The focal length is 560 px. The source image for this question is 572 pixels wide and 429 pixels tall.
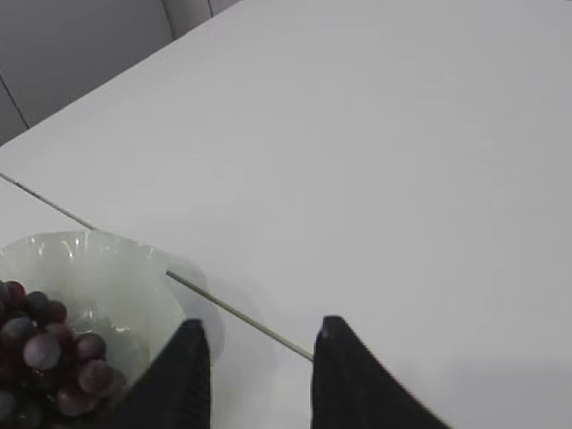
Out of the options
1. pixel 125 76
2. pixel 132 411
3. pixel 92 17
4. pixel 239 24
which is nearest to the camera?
pixel 132 411

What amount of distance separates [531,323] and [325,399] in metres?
0.31

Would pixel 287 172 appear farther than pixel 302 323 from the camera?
Yes

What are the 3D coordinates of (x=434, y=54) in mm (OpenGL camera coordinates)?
(171, 184, -665)

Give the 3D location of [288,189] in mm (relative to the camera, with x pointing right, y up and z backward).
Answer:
(3, 23, -521)

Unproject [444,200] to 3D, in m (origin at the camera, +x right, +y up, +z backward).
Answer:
(0.131, 0.012, -0.477)

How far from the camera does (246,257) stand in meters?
0.46

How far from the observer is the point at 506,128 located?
536 mm

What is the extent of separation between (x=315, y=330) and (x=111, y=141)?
14.55 inches

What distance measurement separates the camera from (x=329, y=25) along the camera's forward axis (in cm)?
77.5

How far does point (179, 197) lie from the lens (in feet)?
1.77

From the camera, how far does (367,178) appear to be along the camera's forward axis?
1.691 ft

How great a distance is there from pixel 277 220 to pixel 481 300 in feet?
0.59

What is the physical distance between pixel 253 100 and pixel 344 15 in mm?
231

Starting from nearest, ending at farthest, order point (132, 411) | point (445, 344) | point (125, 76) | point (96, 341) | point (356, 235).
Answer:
point (132, 411) → point (96, 341) → point (445, 344) → point (356, 235) → point (125, 76)

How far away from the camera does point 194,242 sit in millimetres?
489

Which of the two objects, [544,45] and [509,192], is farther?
[544,45]

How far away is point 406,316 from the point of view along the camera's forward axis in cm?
39.5

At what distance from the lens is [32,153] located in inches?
25.71

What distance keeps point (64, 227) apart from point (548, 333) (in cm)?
41.7

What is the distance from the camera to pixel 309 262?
0.45 m

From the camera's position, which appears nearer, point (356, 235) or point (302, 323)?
point (302, 323)

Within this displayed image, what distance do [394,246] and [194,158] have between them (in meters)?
0.24
